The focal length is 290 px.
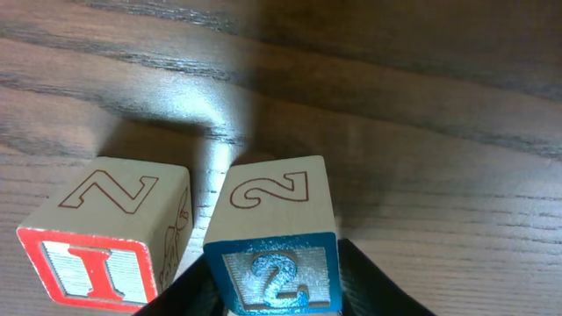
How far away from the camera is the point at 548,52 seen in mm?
66

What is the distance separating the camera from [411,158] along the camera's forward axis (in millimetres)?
83

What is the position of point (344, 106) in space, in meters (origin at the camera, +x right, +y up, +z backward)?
(0.018, 0.013, -0.076)

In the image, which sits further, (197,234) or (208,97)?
(197,234)

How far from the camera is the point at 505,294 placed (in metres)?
0.113

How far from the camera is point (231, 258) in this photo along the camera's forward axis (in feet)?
0.212

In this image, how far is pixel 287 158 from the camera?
0.085 m

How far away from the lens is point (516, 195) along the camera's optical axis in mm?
88

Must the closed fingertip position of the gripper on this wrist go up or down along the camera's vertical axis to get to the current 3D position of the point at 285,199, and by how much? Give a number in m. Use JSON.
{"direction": "up", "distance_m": 0.024}

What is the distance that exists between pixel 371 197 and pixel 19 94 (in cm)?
10.6

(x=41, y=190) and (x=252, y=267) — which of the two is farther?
(x=41, y=190)

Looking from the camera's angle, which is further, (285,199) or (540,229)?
(540,229)

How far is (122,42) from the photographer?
0.070m

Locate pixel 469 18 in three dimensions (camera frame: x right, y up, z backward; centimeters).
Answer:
(4.3, 3.1, -6.4)

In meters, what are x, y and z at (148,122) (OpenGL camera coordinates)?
(-0.037, 0.010, -0.081)

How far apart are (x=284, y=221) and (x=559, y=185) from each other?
0.086m

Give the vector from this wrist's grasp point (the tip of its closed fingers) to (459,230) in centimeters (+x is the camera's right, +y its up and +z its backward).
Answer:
(6.2, 1.0, -0.1)

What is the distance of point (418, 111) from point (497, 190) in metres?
0.039

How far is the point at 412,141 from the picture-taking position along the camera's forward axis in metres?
0.080

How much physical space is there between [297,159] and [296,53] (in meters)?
0.030

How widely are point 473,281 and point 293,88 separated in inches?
4.10

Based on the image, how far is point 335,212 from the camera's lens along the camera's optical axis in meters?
0.095

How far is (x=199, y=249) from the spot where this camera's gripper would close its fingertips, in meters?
0.032

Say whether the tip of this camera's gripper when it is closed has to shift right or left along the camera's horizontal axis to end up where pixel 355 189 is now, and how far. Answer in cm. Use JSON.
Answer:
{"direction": "right", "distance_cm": 2.4}

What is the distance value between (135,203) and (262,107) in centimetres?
4.1
